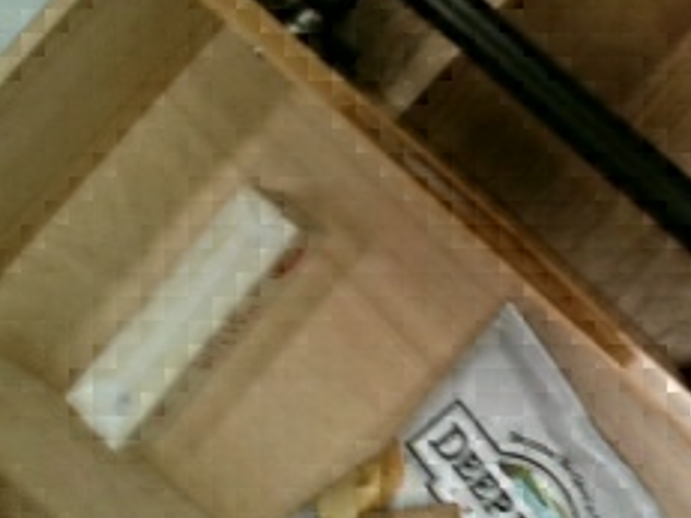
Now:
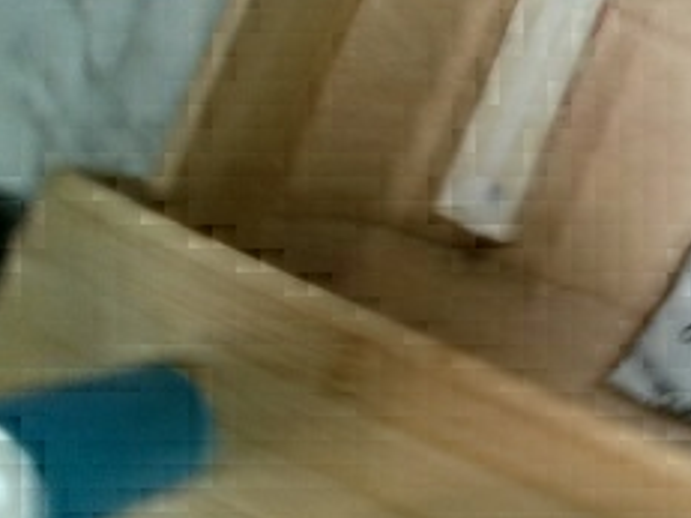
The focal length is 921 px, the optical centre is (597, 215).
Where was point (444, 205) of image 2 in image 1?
[77, 396]
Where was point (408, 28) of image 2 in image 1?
[128, 205]
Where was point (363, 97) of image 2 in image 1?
[67, 256]
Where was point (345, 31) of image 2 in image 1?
[68, 191]
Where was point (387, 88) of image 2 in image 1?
[91, 255]
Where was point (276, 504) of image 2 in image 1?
out of view
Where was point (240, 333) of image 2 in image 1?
out of view
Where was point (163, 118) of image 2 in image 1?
out of view
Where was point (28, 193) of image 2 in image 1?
out of view
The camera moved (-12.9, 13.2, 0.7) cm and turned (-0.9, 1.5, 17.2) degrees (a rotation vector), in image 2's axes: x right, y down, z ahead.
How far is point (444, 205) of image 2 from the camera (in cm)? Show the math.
Same point in image 1: (77, 396)
Lens distortion: small
With the camera's turn undone = (77, 396) rotated by (0.9, -1.5, -17.2) degrees = (123, 534)
Parallax in y = 534 − 205 = 329 px
Pixels from centre = 534 − 215 = 319 px
Depth = (focal length × move down − pixels from centre × move ahead) ÷ parallax = (921 × 13.2 − 319 × 0.7) ÷ 329 = (12157.2 − 223.3) ÷ 329 = 11933.9 ÷ 329 = 36.3 cm
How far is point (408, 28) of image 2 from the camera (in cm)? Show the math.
Same point in image 1: (128, 205)
Lens distortion: small
With the camera's turn undone = (128, 205) rotated by (0.9, -1.5, -17.2) degrees = (114, 335)
Parallax in y = 335 − 28 = 307 px
Pixels from centre = 335 − 215 = 120 px
Depth = (focal length × move down − pixels from centre × move ahead) ÷ parallax = (921 × 13.2 − 120 × 0.7) ÷ 307 = (12157.2 − 84) ÷ 307 = 12073.2 ÷ 307 = 39.3 cm
